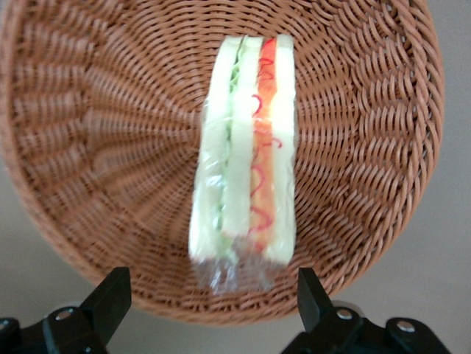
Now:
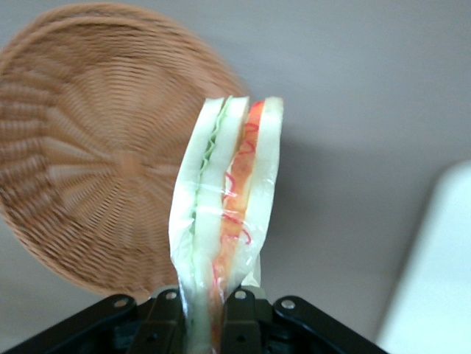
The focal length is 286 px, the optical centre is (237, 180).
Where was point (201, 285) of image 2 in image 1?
moved
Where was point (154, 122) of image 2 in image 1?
hidden
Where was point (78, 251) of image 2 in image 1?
[107, 239]
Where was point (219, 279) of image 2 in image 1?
moved
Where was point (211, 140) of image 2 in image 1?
moved
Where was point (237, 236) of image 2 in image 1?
moved
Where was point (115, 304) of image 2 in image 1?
on the gripper
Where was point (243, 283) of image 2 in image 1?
moved
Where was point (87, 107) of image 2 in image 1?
[168, 39]
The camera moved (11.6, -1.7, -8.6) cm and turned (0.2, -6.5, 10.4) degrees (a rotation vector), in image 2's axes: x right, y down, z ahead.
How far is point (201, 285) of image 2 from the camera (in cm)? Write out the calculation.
In image 1: it moved, so can't triangulate
Depth by eye ~ 11.8 cm
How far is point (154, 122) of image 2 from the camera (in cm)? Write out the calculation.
In image 1: hidden, so can't triangulate
Depth by eye ~ 30.2 cm
